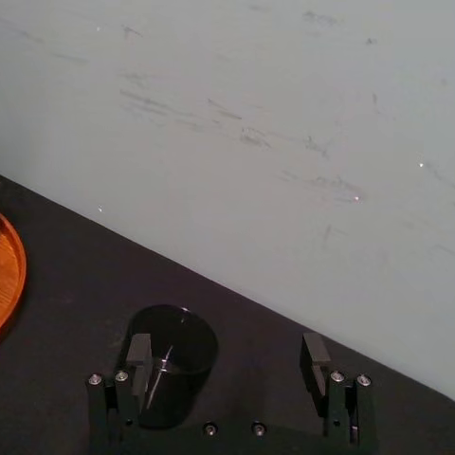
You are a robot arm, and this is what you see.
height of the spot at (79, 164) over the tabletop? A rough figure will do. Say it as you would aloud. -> fifty-six millimetres
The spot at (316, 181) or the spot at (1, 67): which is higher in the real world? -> the spot at (316, 181)
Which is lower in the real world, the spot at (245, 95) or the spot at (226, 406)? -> the spot at (226, 406)
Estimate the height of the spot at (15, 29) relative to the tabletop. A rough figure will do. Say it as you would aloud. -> one hundred seventy-five millimetres
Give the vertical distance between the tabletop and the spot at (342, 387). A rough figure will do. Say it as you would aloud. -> one hundred fifty-one millimetres
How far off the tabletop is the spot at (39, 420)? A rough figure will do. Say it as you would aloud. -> zero millimetres
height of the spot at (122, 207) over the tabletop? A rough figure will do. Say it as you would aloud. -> twenty-nine millimetres
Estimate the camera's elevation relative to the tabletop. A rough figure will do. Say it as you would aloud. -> two hundred forty millimetres
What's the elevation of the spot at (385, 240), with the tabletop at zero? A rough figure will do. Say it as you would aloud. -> one hundred twenty-five millimetres
